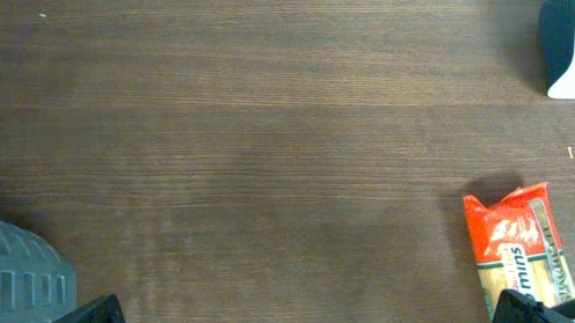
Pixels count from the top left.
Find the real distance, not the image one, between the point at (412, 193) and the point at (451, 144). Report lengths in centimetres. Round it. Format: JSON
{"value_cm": 7}

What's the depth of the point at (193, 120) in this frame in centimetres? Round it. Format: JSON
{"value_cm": 40}

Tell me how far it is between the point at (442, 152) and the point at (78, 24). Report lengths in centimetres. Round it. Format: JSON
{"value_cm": 42}

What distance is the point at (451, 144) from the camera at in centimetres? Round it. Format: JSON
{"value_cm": 39}

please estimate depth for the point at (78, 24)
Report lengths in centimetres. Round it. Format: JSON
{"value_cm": 43}

